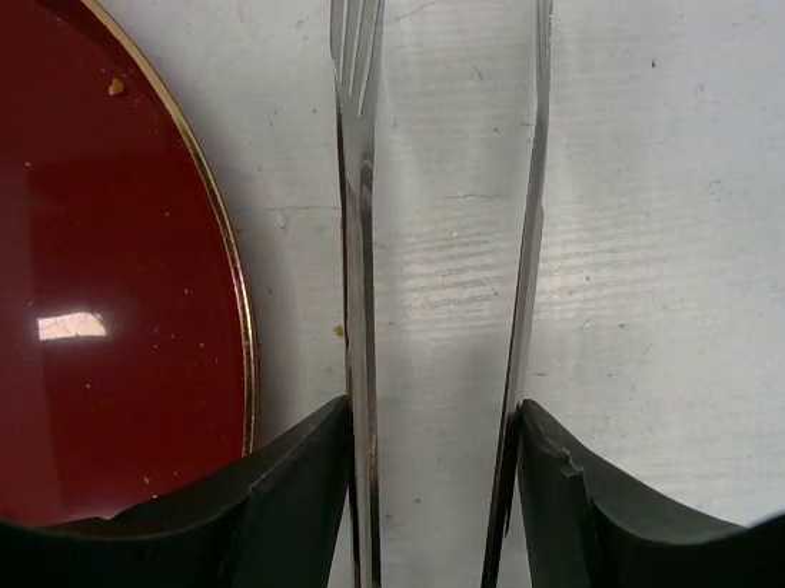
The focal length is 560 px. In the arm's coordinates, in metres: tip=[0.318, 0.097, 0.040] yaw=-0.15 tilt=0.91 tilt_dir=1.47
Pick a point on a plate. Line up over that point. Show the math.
Plate: at (129, 332)
Spot straight below the gripper: (443, 406)
Offset right in the image ≈ -0.099 m
Offset up in the image ≈ 0.022 m
Image right, in the arm's axes = (cos(yaw), sin(yaw)) = (cos(-0.15), sin(-0.15)) = (0.989, -0.149)
Image up, in the arm's axes = (-sin(yaw), cos(yaw)) = (0.149, 0.989)
Move = offset right * image right + offset up * image up = -0.099 * (0.989, -0.149) + 0.022 * (0.149, 0.989) = (-0.095, 0.037) m
Goal = tip + move = (0.318, 0.097) + (-0.095, 0.037) = (0.223, 0.134) m
Distance to move = sqrt((-0.095)^2 + 0.037^2) = 0.102 m
Lined up already (within 0.02 m)? 0.102 >= 0.02, so no
